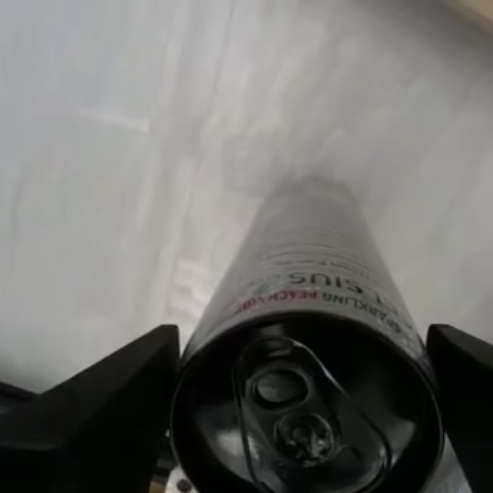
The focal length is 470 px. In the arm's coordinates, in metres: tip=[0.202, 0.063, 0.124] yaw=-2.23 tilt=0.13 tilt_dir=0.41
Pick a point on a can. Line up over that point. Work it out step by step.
Can: pixel (305, 374)
Where the gripper would land: (299, 343)
Error right in the image ≈ 0.002 m
Error up in the image ≈ 0.004 m
Image right, in the arm's axes = (cos(yaw), sin(yaw)) = (cos(-2.23), sin(-2.23)) = (-0.612, -0.790)
Image up, in the arm's axes = (-sin(yaw), cos(yaw)) = (0.790, -0.612)
Move = error right · image right + error up · image up = 0.002 · (-0.612, -0.790) + 0.004 · (0.790, -0.612) = (0.002, -0.004) m
New position = tip + move = (0.202, 0.063) + (0.002, -0.004) = (0.204, 0.059) m
Length of the move = √(0.002² + (-0.004)²) = 0.004 m
Lined up already (within 0.02 m)? 0.004 < 0.02, so yes
